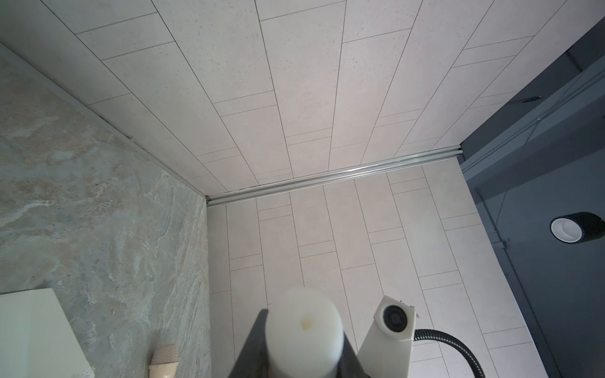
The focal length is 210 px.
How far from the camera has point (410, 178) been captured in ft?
2.57

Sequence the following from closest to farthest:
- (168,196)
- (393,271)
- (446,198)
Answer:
1. (168,196)
2. (393,271)
3. (446,198)

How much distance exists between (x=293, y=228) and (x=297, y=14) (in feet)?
1.90

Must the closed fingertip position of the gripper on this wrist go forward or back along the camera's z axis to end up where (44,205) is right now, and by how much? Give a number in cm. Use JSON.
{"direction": "forward", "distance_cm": 18.7}

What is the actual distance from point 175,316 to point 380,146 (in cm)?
72.6

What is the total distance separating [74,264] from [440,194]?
96.7cm

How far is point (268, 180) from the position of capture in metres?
0.78

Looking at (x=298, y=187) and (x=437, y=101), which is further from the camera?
(x=298, y=187)

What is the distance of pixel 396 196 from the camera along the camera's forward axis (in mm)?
770

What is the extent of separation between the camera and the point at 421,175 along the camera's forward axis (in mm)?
782

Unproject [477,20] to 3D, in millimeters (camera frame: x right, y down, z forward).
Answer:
(312, -284, 356)

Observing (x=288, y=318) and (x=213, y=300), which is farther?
(x=213, y=300)

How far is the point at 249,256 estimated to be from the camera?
759 millimetres

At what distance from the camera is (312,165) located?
2.421 ft

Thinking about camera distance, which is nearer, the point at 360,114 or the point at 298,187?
the point at 360,114

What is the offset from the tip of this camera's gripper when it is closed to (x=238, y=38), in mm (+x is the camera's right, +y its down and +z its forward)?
(-84, -289, 236)

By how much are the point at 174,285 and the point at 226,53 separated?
483 millimetres

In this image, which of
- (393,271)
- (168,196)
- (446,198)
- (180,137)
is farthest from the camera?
(446,198)

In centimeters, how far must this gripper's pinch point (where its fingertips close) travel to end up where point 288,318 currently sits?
3.5

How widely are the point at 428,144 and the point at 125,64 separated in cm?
82.7

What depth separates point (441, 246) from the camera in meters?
0.71

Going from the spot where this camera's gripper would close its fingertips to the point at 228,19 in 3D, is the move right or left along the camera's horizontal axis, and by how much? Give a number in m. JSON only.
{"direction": "left", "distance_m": 0.091}

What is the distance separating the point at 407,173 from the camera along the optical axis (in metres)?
0.79

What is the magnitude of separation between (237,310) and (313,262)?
297 mm

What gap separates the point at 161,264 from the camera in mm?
480

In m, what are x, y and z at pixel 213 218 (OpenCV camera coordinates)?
(-0.303, 0.061, 0.811)

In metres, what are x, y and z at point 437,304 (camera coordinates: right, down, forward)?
(0.457, 0.303, 0.662)
